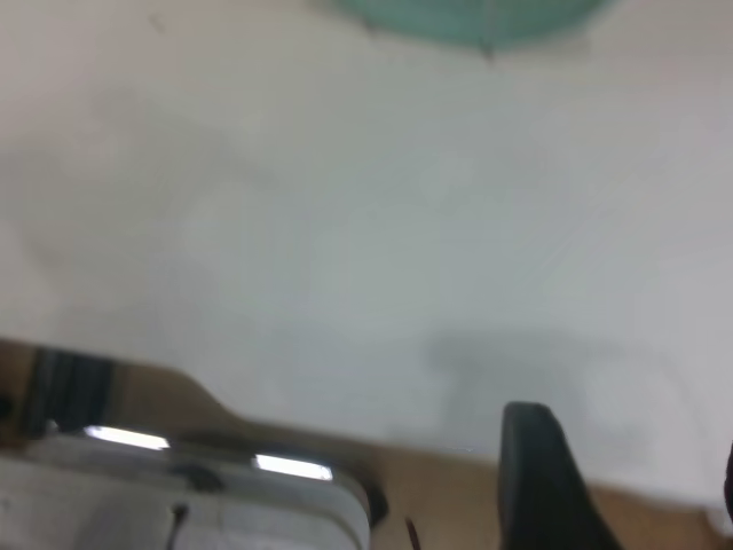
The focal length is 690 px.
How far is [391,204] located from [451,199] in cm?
4.2

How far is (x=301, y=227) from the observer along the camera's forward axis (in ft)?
1.574

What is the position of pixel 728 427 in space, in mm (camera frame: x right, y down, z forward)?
(238, 95, 453)

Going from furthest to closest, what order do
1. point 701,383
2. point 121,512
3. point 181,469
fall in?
point 181,469 > point 121,512 > point 701,383

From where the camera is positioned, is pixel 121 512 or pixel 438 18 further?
pixel 121 512

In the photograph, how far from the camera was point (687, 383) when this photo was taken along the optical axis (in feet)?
1.499

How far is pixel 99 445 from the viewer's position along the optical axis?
1.057m

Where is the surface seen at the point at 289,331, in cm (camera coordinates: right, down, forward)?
(-4.8, 3.5, 47.2)

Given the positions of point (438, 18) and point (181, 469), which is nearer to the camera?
point (438, 18)

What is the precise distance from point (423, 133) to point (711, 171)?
194 mm

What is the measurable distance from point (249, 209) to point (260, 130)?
0.186 feet

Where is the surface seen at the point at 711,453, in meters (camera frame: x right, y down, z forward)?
(0.226, 0.111, 0.452)

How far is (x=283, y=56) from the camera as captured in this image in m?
0.494

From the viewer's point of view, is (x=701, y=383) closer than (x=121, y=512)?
Yes

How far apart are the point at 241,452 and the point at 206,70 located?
0.835 m

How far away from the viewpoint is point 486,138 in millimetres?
481

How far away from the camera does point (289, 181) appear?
48.4 centimetres

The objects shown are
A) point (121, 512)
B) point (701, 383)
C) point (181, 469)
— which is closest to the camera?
point (701, 383)

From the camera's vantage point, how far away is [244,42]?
0.497 meters

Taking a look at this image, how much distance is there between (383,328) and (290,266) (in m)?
0.076

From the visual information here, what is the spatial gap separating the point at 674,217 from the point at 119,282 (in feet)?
1.238

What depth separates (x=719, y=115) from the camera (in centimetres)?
47.5

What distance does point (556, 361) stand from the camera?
462 millimetres
